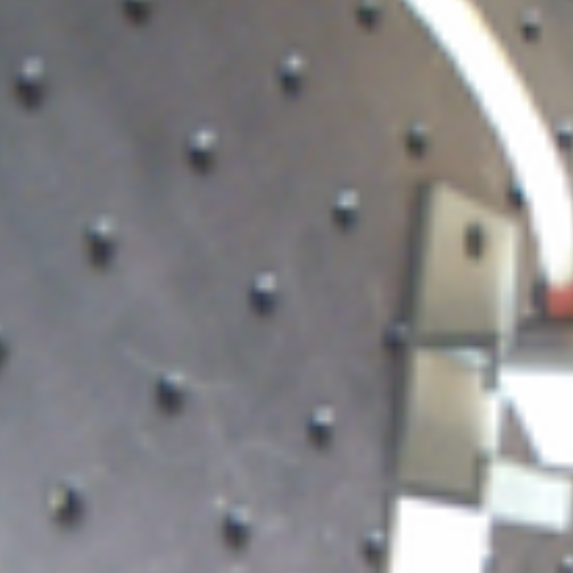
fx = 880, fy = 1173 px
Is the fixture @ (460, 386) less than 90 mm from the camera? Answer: no
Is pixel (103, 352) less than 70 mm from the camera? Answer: no
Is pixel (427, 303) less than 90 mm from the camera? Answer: no
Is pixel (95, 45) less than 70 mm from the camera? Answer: no
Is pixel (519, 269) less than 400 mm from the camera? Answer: yes
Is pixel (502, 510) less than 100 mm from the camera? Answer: no
